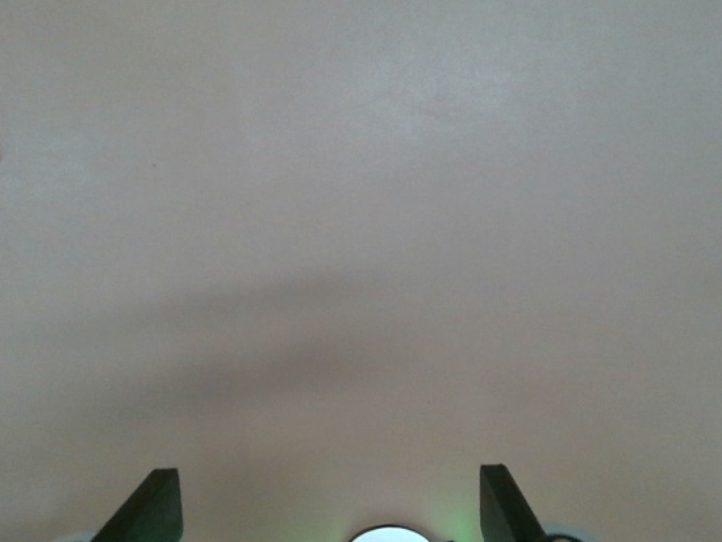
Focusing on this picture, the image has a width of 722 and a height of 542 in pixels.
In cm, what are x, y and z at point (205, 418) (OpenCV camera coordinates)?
(-20.4, 19.4, 66.3)

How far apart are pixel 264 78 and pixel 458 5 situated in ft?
0.75

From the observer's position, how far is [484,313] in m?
0.63

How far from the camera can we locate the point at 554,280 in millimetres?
623

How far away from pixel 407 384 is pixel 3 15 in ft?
2.06

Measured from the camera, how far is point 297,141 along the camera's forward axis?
0.59 m

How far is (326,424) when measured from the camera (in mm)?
663

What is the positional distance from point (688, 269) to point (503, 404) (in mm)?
283

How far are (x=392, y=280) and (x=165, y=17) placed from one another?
392 millimetres

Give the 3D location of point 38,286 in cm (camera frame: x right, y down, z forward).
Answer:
(-39.9, 1.9, 62.9)

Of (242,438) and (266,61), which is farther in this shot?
(242,438)

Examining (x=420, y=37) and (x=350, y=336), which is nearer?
(x=420, y=37)

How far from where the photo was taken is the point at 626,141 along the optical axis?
1.936 feet

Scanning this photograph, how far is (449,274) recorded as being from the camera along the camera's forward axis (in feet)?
2.04

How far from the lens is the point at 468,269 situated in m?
0.62

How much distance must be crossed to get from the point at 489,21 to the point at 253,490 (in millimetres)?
653

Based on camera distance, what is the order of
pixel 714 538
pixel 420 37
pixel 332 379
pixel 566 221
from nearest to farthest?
pixel 420 37
pixel 566 221
pixel 332 379
pixel 714 538

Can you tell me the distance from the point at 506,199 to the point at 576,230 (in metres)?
0.09

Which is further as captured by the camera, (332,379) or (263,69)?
(332,379)

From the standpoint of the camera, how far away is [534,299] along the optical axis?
62.8 centimetres

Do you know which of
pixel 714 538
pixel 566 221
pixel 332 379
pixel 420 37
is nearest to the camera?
pixel 420 37

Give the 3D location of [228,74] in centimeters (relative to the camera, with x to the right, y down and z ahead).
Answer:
(-15.0, -22.1, 58.0)

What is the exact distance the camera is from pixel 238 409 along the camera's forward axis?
659 millimetres
